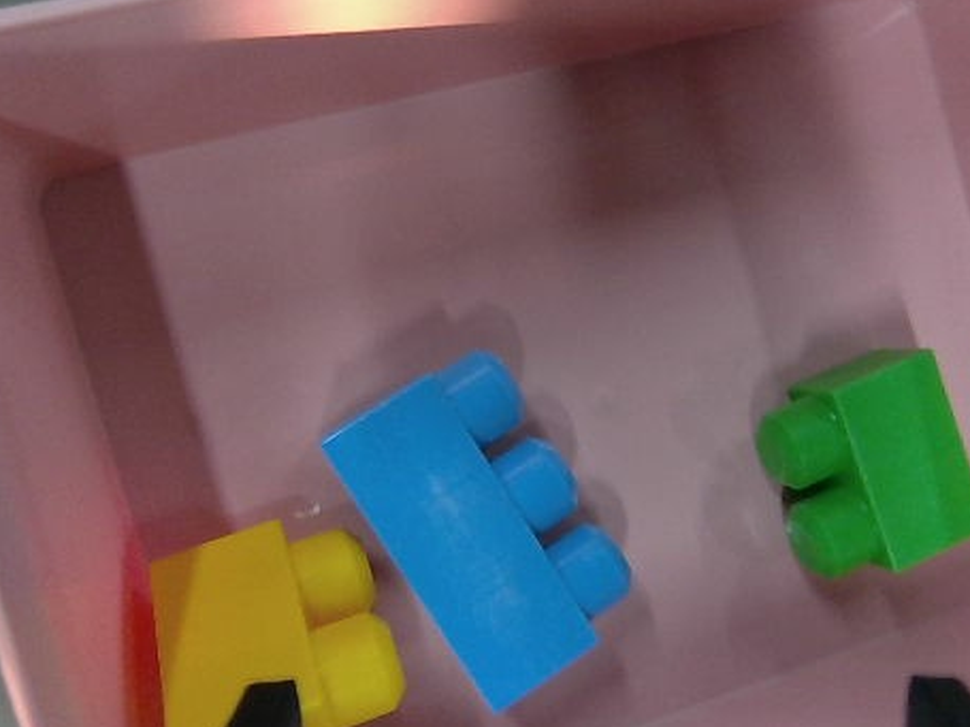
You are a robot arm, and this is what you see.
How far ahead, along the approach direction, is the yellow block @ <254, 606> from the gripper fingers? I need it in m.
around 0.115 metres
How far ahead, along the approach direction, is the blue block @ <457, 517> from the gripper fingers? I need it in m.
around 0.123 metres
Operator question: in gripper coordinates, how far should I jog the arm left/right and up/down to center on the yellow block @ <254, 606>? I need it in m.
0.092 metres to the left and 0.033 metres down
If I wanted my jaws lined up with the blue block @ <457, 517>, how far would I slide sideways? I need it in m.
0.035 metres to the left
